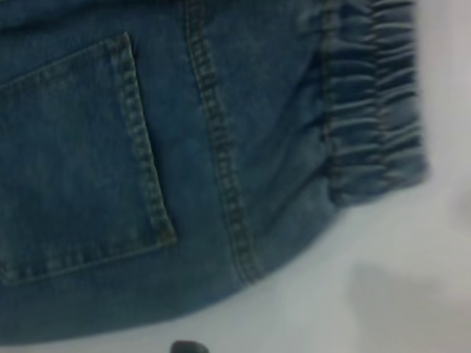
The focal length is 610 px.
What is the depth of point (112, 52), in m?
0.335
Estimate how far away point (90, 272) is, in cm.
34.2
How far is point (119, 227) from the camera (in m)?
0.334
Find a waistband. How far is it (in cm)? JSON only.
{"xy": [374, 138], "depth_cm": 27.4}
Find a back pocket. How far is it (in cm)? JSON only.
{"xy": [57, 193], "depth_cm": 35.0}
